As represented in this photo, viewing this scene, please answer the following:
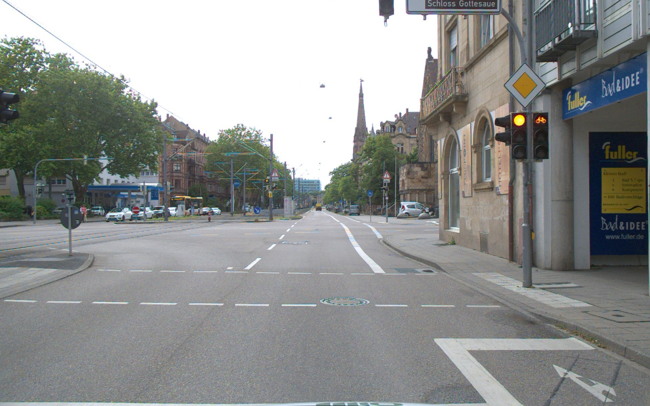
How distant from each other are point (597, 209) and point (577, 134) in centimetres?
168

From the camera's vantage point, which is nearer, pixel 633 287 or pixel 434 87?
pixel 633 287

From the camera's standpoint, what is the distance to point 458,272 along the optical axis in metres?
12.3

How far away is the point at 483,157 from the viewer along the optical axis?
1672 cm

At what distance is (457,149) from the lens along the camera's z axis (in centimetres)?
1994

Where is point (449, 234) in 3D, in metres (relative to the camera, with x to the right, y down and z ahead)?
(4.42, 1.22, 20.23)

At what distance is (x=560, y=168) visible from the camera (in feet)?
39.9

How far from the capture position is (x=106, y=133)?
7039 cm

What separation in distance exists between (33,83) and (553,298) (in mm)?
82198

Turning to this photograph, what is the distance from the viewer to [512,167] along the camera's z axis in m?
13.5

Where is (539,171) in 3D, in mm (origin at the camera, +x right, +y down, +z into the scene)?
(4838, -634, 12671)

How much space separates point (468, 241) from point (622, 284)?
7987 mm

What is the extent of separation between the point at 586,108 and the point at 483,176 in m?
5.80

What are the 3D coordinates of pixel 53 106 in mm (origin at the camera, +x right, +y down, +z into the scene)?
(-34602, -11111, 68391)

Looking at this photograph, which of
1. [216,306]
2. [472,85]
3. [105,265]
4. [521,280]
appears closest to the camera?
[216,306]

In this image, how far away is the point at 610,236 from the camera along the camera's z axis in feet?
40.6

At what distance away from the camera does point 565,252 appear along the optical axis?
1209 centimetres

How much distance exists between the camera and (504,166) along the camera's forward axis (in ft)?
46.5

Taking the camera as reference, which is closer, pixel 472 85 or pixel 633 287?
pixel 633 287

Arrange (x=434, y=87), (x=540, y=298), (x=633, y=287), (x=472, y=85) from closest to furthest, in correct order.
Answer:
(x=540, y=298) → (x=633, y=287) → (x=472, y=85) → (x=434, y=87)

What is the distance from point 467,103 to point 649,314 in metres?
11.6

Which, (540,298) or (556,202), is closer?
(540,298)

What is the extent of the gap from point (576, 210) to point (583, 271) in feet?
4.48
